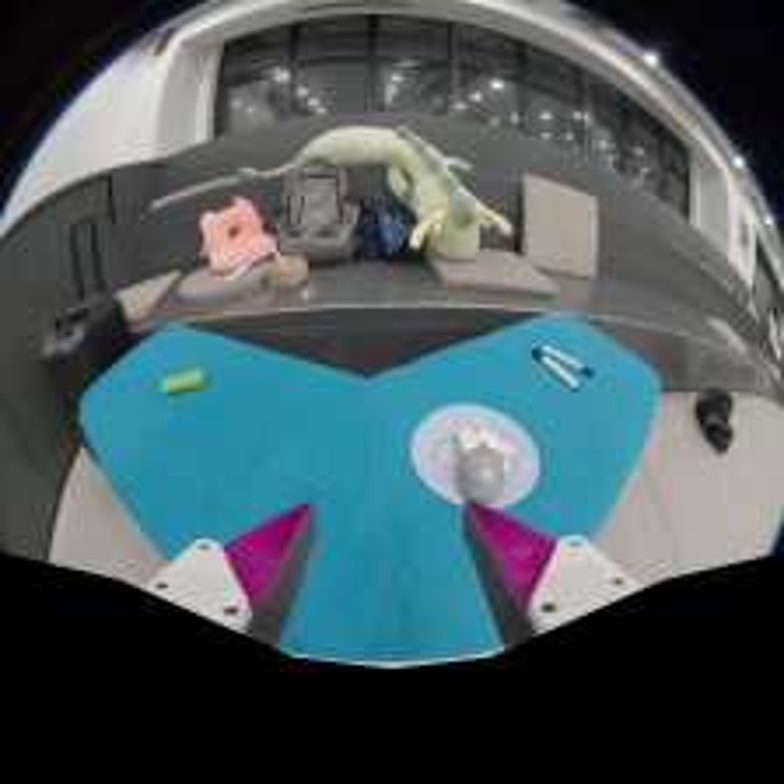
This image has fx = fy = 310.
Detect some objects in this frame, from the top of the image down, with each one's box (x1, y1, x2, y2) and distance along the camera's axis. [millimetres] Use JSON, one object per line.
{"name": "green dragon plush toy", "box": [154, 126, 511, 259], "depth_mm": 913}
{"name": "gray backpack", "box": [273, 161, 360, 262], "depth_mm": 998}
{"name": "beige cushion", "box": [522, 175, 598, 280], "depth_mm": 1127}
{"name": "pink plush toy", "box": [200, 196, 276, 270], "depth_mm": 1052}
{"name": "dark blue bag", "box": [354, 203, 416, 259], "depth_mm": 1087}
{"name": "beige cushion", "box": [424, 242, 560, 298], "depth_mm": 1069}
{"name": "green eraser", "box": [161, 371, 206, 396], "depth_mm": 526}
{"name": "round blue mat", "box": [410, 402, 539, 508], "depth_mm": 451}
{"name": "gray computer mouse", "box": [455, 444, 504, 504], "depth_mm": 375}

